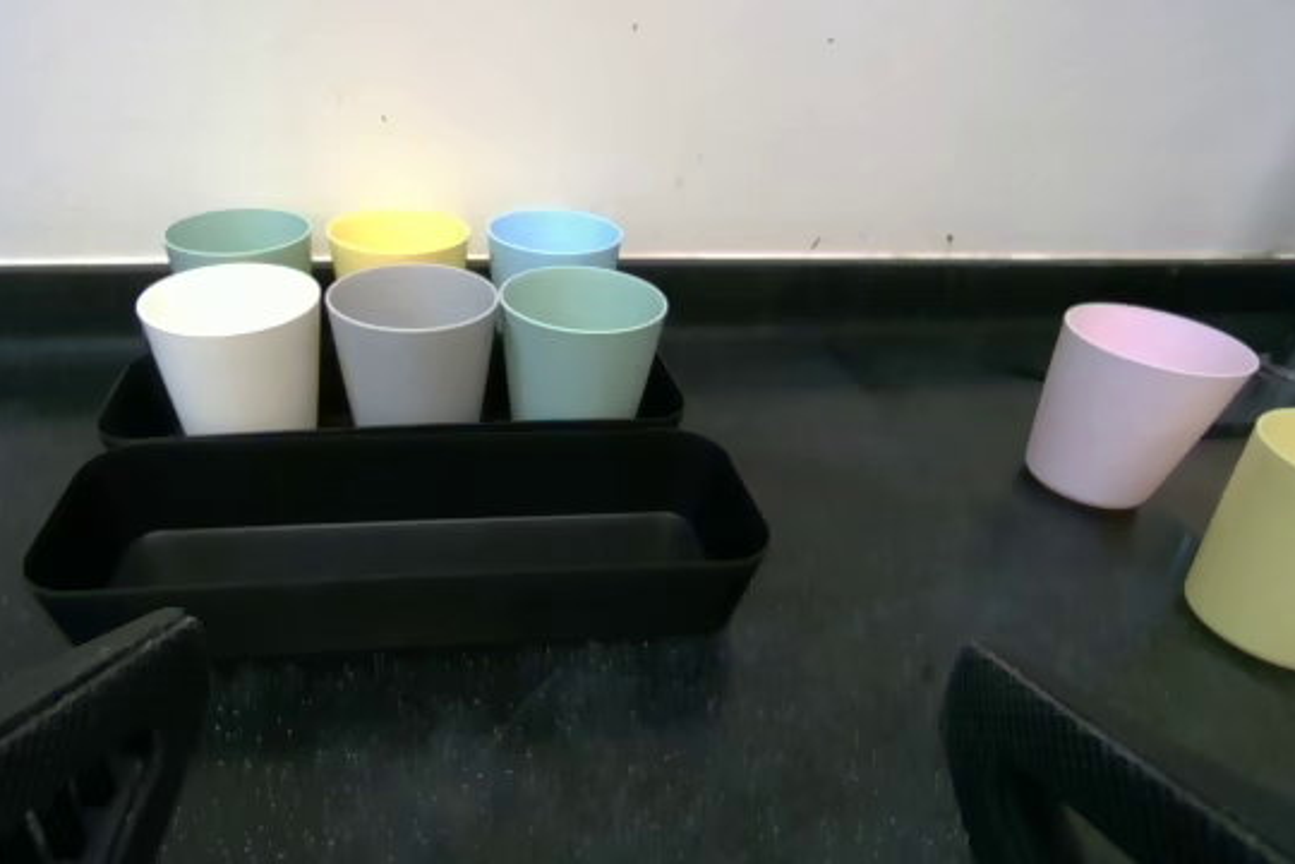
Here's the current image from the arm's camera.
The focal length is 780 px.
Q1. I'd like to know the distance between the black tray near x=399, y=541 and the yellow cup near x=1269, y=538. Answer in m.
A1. around 0.343 meters

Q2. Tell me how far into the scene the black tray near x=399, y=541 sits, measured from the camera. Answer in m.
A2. around 0.345 meters

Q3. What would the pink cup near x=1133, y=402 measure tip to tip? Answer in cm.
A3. around 10.0 centimeters

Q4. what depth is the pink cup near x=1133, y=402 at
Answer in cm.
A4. around 35.4 centimeters

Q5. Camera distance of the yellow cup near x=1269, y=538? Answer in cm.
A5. around 29.2 centimeters

